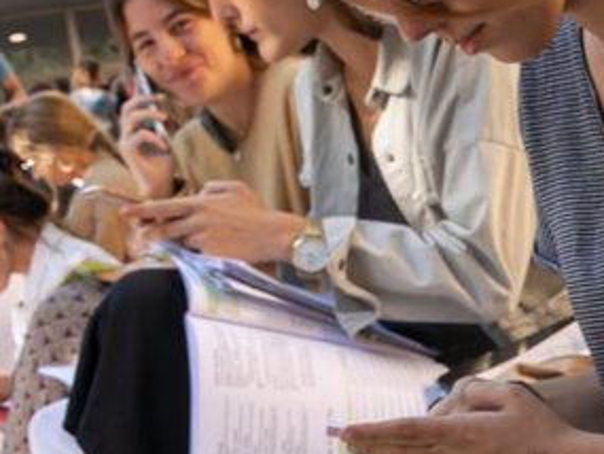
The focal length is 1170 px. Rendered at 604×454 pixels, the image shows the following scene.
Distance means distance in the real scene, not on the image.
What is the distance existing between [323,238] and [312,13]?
16.9 inches

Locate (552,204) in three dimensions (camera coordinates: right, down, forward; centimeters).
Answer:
(28, -2, 133)

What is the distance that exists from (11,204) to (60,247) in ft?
0.59

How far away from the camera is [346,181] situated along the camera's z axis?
2015mm

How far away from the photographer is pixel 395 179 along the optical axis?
1888mm

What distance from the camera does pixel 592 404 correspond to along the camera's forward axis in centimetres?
137

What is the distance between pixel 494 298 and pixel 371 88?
414 millimetres

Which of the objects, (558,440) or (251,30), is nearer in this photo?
(558,440)

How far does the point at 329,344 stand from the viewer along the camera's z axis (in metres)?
1.64

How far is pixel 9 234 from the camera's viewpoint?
2.97 meters

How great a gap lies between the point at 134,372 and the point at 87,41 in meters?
13.8

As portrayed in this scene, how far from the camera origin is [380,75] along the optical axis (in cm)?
189

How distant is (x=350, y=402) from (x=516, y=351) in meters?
0.40

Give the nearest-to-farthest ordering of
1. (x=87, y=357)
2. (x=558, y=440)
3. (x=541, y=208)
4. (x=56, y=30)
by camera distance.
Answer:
(x=558, y=440)
(x=541, y=208)
(x=87, y=357)
(x=56, y=30)

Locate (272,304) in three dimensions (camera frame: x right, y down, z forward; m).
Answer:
(-0.04, 0.11, 1.66)

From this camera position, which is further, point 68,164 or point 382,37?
point 68,164

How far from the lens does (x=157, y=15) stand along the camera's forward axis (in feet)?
7.95

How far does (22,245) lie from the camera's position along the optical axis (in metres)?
2.99

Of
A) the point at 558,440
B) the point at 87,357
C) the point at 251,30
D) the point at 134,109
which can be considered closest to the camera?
the point at 558,440

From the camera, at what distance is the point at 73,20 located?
1472 cm

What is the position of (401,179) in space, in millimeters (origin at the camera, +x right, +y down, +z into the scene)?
(155, -75, 1875)

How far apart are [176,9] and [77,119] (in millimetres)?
1340

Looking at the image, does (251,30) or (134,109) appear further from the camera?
(134,109)
